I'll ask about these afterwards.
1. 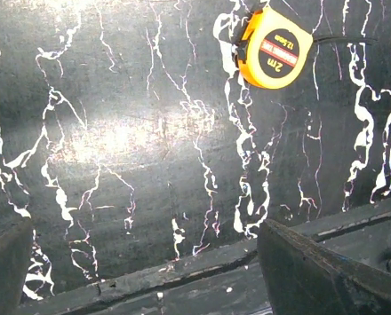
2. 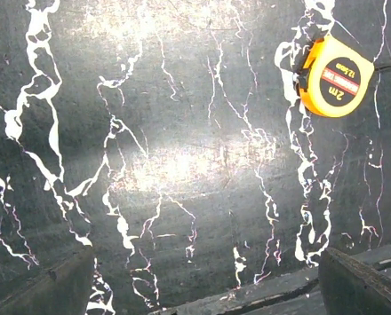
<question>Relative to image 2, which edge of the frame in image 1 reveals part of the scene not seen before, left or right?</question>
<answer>right</answer>
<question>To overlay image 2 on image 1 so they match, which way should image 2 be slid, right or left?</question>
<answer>left</answer>
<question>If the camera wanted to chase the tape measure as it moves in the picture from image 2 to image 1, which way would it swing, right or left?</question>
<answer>left</answer>
